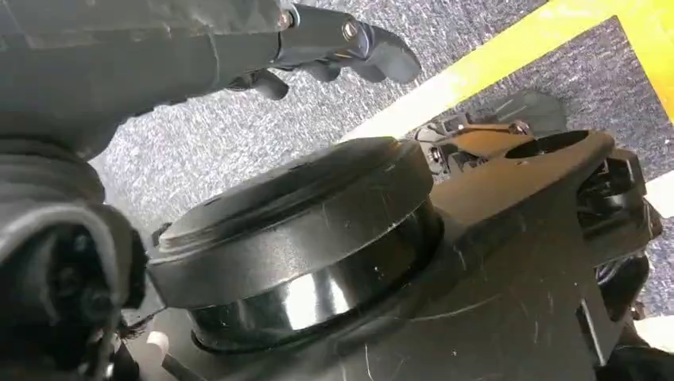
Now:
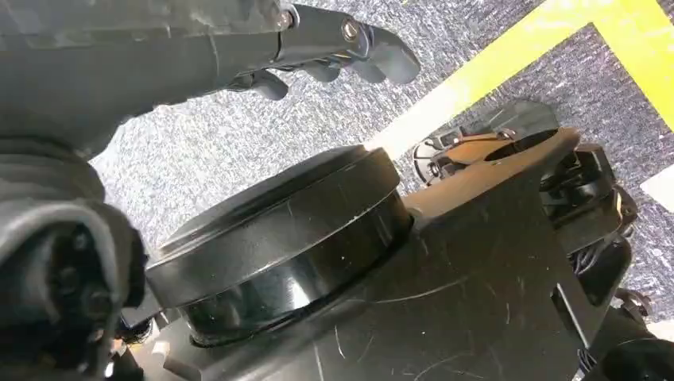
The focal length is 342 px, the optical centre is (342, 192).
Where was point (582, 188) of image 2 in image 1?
[611, 198]
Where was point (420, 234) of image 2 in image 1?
[456, 244]
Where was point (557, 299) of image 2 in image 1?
[580, 315]
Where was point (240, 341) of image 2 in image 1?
[255, 353]
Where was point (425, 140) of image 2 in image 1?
[428, 123]
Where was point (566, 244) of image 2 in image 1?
[594, 257]
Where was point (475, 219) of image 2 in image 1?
[513, 230]
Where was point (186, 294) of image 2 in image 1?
[194, 296]
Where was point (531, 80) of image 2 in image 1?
[544, 71]
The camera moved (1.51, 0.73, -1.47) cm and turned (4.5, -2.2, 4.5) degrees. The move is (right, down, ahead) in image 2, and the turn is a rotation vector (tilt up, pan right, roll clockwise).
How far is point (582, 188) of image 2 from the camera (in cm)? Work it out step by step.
In image 1: (611, 198)
Lens distortion: small
Corrected for the turn = (611, 198) rotated by (-4.5, 2.2, -4.5) degrees = (634, 203)
Shift in x = 634 - 582 = 52 px
Pixels from centre = 634 - 342 = 292 px
Depth = (focal length * move right - pixels from centre * move ahead) / shift = (342 * 1.51 - 292 * (-1.47)) / 52 = (516.42 - (-429.24)) / 52 = 945.66 / 52 = 18.2 cm
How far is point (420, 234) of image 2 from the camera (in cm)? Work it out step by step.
In image 1: (456, 244)
Lens distortion: small
Corrected for the turn = (456, 244) rotated by (-4.5, 2.2, -4.5) degrees = (477, 263)
Shift in x = 477 - 420 = 57 px
Pixels from centre = 477 - 342 = 135 px
Depth = (focal length * move right - pixels from centre * move ahead) / shift = (342 * 1.51 - 135 * (-1.47)) / 57 = (516.42 - (-198.45)) / 57 = 714.87 / 57 = 12.5 cm
